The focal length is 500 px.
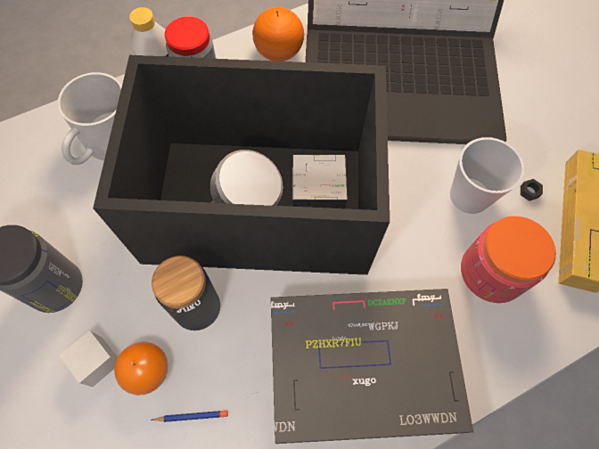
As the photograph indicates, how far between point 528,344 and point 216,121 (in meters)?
0.494

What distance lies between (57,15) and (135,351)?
6.083 ft

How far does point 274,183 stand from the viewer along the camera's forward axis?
61.2cm

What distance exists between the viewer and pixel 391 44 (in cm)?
80.1

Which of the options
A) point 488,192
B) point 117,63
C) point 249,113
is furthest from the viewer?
point 117,63

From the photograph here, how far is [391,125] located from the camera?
73.9 cm

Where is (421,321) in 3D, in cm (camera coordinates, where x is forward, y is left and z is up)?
(56.3, -13.7, -10.9)

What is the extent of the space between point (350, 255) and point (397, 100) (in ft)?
0.958

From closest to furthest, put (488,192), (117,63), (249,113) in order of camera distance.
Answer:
(488,192) → (249,113) → (117,63)

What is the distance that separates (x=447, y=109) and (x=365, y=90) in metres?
0.204

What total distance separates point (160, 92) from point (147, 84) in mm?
19

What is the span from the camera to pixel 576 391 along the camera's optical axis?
140.1 centimetres

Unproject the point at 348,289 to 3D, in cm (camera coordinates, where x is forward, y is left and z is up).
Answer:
(64.9, -6.3, -8.4)

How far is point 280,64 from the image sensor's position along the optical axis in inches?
22.91

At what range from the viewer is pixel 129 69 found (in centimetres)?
57.7

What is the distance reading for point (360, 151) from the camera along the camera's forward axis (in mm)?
699

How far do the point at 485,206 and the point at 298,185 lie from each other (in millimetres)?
249

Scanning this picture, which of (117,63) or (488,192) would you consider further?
(117,63)

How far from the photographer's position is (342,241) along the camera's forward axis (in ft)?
1.822

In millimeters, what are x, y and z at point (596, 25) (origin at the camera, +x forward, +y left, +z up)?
(837, -497, 333)

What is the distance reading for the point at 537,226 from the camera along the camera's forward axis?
584 mm

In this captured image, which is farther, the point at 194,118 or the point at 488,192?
the point at 194,118
